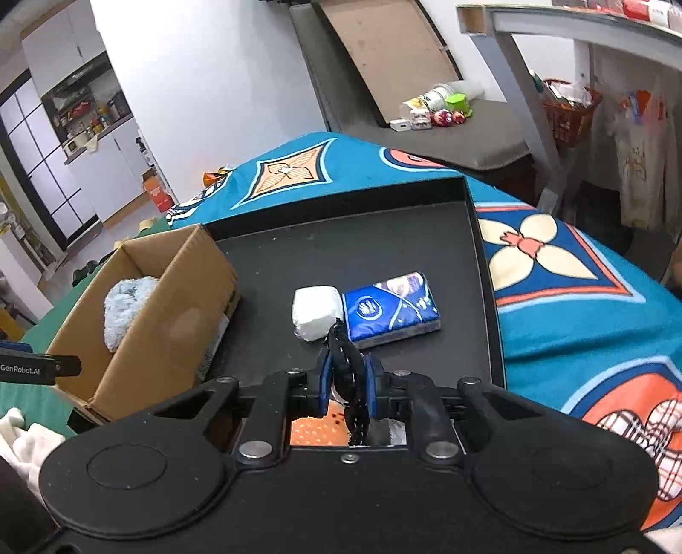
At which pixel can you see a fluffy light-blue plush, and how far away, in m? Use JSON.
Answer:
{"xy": [126, 305], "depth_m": 0.262}

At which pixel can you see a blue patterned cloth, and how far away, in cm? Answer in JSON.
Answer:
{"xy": [567, 273], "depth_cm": 24.0}

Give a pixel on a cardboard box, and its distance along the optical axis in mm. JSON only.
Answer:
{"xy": [171, 315], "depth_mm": 225}

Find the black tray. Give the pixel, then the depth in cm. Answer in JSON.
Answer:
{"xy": [350, 247], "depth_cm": 34.0}

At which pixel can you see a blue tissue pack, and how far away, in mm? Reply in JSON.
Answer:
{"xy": [390, 309], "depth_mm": 242}

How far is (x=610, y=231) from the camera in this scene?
18.59 inches

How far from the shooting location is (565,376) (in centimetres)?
18.6

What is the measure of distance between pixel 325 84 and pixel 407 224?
21.27 inches

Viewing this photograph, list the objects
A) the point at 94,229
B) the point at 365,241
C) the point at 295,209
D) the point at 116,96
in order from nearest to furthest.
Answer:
the point at 365,241 < the point at 295,209 < the point at 116,96 < the point at 94,229

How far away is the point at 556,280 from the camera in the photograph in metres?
0.24

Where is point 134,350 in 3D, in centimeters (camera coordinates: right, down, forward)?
(-15.5, 5.0, 18.7)

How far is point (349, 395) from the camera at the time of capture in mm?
121

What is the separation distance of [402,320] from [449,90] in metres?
0.69

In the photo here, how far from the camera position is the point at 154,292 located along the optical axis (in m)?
0.21

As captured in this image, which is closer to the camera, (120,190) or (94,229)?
(120,190)

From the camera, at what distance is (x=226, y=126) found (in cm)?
136.4

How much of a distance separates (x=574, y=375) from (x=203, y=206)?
0.61 m

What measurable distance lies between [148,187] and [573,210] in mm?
2246

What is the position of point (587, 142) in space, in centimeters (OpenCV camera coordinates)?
(55.7, -32.4, 53.5)

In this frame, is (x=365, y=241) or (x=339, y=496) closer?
(x=339, y=496)

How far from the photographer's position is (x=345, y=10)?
60.4cm

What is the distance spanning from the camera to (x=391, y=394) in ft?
0.30
